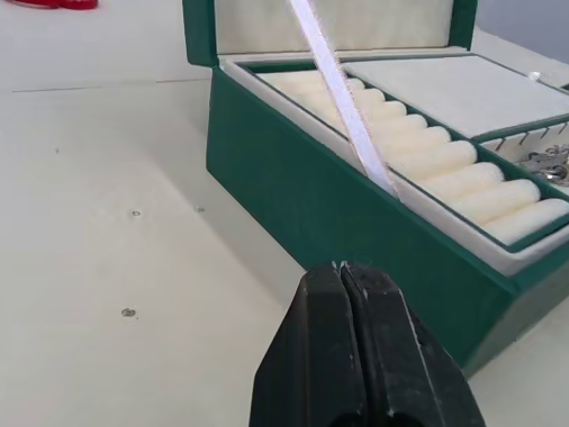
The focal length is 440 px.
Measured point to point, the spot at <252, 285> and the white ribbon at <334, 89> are 8.4 centimetres apart.
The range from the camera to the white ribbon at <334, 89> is 15.4 centimetres.
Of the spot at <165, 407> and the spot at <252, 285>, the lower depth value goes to the spot at <165, 407>.
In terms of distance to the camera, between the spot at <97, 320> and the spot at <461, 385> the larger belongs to the spot at <97, 320>.
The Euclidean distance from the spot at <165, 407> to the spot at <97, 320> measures 4.3 centimetres.
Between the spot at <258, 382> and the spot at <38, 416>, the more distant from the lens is the spot at <38, 416>.
